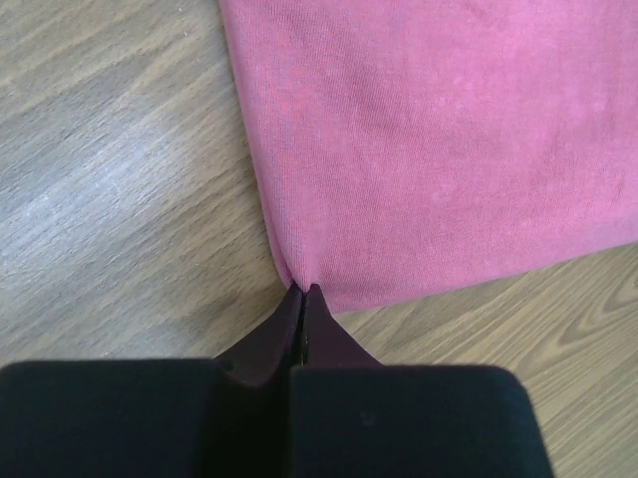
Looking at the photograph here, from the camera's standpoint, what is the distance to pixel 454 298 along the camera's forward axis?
175 millimetres

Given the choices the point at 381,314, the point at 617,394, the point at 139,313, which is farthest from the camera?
the point at 617,394

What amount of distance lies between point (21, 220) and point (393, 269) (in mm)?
127

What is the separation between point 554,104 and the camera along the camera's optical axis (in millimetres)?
149

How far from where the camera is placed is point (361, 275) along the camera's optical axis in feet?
0.488

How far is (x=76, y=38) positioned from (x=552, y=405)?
27.0 centimetres

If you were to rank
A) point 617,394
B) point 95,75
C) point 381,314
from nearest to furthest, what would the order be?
point 95,75 → point 381,314 → point 617,394

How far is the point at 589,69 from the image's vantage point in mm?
149

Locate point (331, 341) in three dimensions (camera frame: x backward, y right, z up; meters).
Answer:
(-0.090, 0.002, -0.022)

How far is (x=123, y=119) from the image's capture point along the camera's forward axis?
12.1 cm

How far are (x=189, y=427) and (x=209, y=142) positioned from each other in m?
0.113

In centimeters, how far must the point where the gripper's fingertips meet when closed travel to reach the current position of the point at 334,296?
1.2

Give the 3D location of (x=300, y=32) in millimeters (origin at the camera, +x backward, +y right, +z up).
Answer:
(-121, -7, 66)

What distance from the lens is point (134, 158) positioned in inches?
4.94

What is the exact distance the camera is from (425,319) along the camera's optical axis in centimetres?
17.4

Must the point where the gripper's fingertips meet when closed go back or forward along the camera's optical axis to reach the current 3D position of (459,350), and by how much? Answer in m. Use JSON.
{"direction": "forward", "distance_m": 0.035}

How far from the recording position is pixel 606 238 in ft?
0.557

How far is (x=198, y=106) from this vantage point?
0.413 feet

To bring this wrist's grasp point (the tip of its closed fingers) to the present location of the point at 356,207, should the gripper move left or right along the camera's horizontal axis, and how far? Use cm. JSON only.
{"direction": "right", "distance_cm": 1.9}

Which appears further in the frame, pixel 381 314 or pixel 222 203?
pixel 381 314

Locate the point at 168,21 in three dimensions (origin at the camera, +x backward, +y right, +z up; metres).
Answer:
(-0.117, -0.046, 0.068)

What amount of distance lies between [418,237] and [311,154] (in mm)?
51

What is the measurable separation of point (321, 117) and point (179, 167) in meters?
0.050

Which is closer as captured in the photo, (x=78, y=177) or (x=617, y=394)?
(x=78, y=177)

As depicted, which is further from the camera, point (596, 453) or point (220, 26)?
point (596, 453)

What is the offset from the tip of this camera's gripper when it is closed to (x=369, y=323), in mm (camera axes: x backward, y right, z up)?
(-18, 27, -15)

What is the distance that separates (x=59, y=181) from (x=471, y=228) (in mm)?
144
